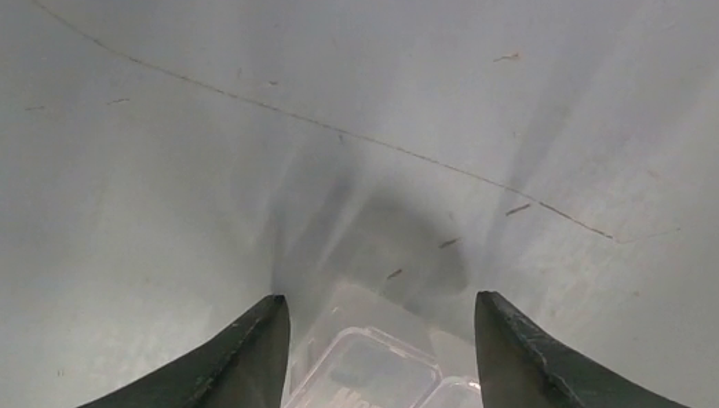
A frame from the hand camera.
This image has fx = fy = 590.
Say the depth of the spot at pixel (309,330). about 15.5 cm
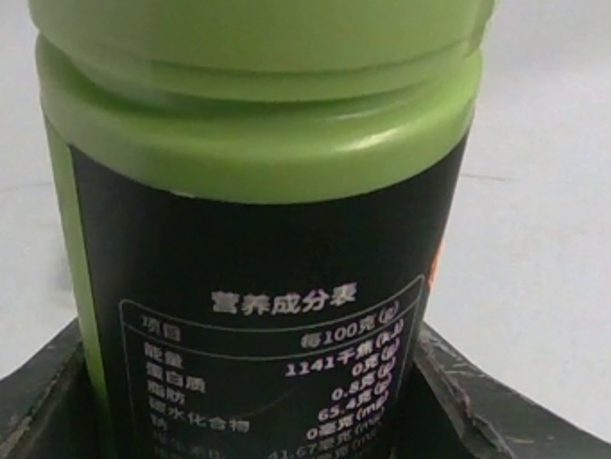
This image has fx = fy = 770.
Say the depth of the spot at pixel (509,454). about 8.1 cm
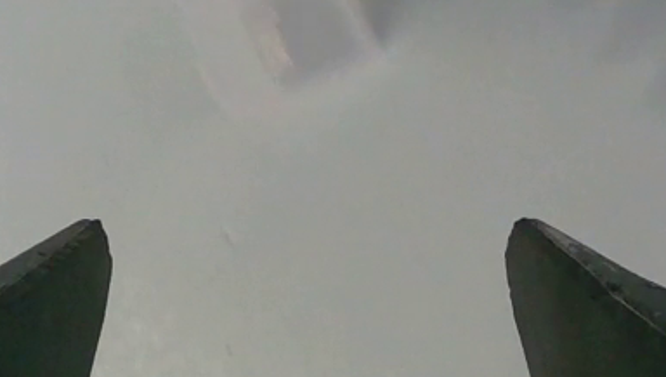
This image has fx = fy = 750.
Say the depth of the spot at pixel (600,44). about 17.2 cm
